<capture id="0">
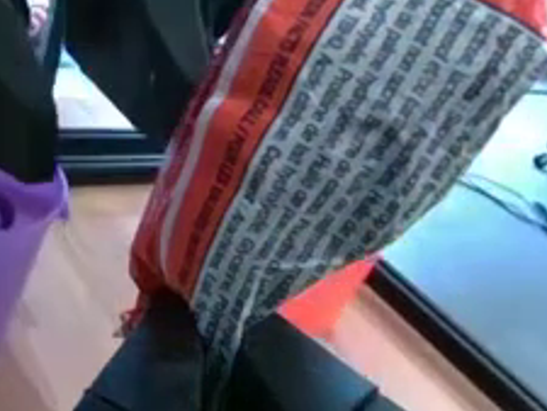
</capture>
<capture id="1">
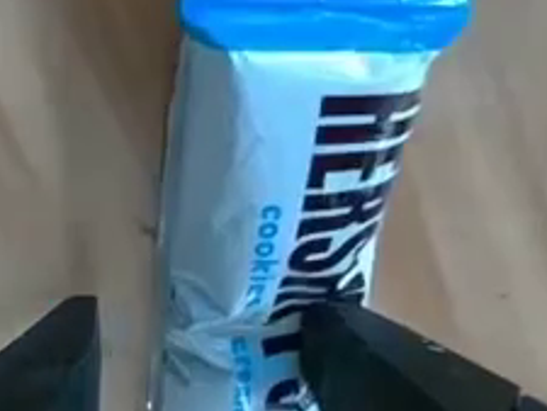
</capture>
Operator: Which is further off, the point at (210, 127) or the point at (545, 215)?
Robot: The point at (545, 215).
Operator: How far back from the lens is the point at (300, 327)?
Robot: About 4.1 inches.
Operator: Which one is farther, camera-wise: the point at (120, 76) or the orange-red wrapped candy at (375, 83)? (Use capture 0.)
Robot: The point at (120, 76).
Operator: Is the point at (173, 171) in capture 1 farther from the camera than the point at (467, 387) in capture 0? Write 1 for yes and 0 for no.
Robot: 0
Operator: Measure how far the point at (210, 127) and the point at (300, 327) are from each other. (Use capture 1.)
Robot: About 1.3 inches.
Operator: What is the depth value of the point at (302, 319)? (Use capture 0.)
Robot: About 23.4 inches.
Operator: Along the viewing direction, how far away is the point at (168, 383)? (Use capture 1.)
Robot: About 4.2 inches.
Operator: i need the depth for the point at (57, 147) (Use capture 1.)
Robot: About 3.8 inches.
